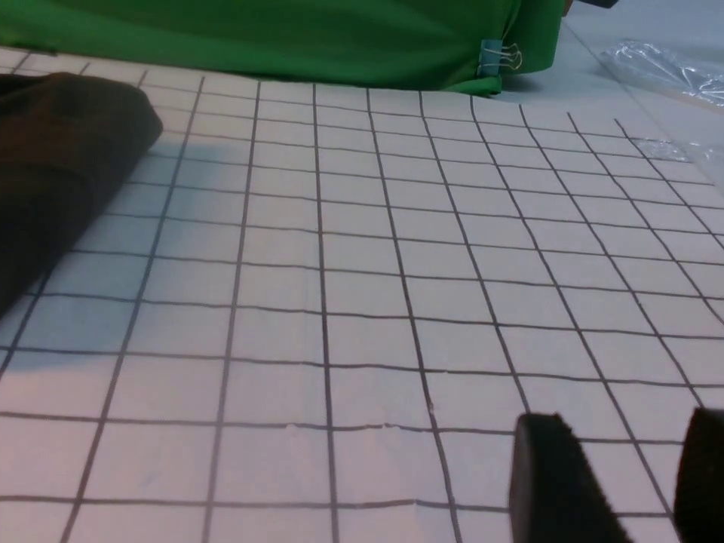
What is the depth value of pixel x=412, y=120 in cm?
59.7

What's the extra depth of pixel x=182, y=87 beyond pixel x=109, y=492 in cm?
32.1

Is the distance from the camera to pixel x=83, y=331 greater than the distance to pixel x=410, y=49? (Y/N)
N

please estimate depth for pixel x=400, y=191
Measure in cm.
49.2

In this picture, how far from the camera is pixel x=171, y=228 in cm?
41.5

